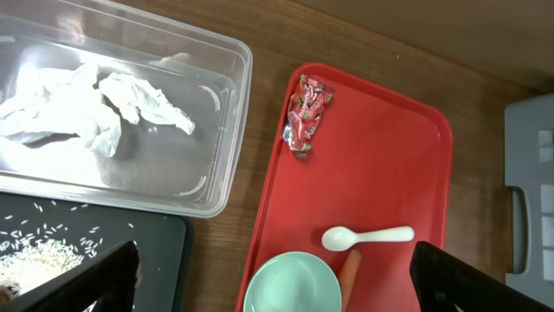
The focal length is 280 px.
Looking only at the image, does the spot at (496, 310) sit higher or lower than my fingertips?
The spot at (496, 310) is lower in the image.
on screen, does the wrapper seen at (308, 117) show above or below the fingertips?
The wrapper seen at (308, 117) appears above the fingertips in the image.
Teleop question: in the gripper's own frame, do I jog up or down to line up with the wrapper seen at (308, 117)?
Go down.
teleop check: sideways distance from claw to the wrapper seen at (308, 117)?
Should be 4cm right.
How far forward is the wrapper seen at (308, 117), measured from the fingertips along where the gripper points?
Around 32cm to go.
